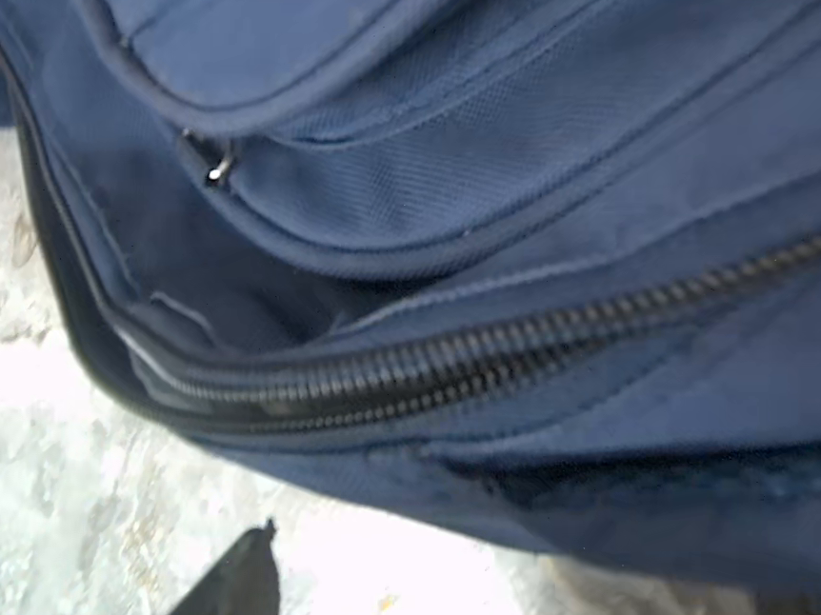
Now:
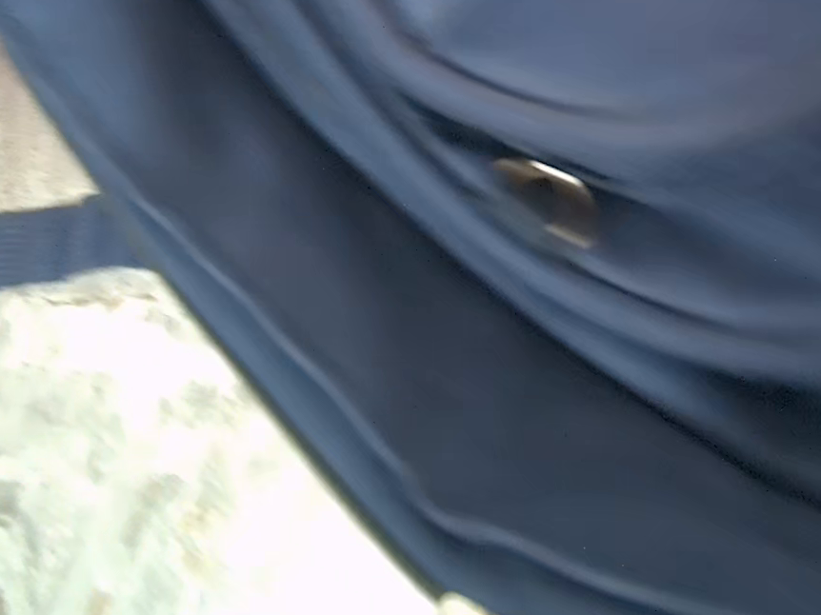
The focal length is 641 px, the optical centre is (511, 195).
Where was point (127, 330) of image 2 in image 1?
[55, 361]
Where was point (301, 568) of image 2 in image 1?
hidden
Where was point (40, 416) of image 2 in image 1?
out of view
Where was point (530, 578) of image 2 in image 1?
moved
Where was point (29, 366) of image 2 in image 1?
out of view
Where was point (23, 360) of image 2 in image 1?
out of view
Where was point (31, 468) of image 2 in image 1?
out of view
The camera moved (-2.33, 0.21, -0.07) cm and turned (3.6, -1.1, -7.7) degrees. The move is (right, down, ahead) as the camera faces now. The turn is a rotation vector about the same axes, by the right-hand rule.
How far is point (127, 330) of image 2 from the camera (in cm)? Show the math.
Same point in image 1: (55, 361)
Lens distortion: small, but non-square pixels can throw off triangulation
Depth ~ 19.2 cm
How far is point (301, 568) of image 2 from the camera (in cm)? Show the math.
Same point in image 1: hidden, so can't triangulate
Depth ~ 15.1 cm
